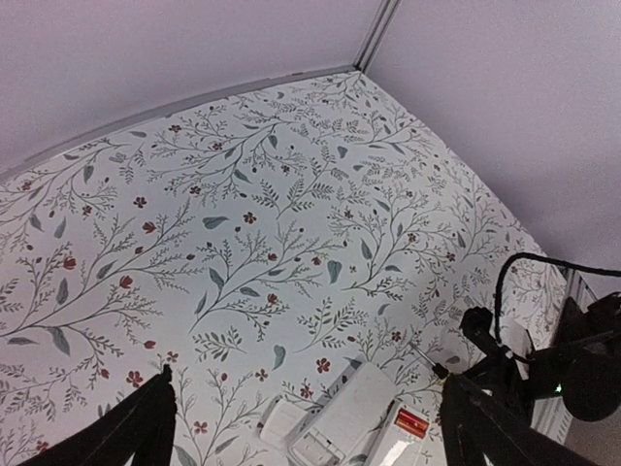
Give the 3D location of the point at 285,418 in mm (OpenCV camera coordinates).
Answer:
(-22, 191, 294)

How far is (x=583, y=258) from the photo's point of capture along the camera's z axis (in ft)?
1.876

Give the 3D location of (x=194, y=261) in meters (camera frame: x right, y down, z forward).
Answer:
(-0.129, 0.038, 0.360)

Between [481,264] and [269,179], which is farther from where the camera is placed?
[481,264]

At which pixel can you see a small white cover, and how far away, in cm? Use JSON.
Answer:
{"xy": [282, 419], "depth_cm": 29.3}

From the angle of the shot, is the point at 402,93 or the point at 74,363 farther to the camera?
the point at 402,93

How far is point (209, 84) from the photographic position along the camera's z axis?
52.7 centimetres

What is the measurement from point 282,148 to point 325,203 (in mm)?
117

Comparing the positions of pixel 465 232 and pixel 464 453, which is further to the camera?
pixel 465 232

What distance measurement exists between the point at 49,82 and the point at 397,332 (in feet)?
1.818

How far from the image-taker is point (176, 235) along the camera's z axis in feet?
1.213

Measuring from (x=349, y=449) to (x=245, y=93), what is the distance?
1.845 feet

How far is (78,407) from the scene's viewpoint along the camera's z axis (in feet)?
0.767

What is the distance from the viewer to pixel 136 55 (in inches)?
15.07

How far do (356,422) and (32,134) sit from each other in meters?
0.548

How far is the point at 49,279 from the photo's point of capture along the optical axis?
28.8cm

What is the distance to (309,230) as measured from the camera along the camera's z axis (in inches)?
17.04

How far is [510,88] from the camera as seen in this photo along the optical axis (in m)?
0.563
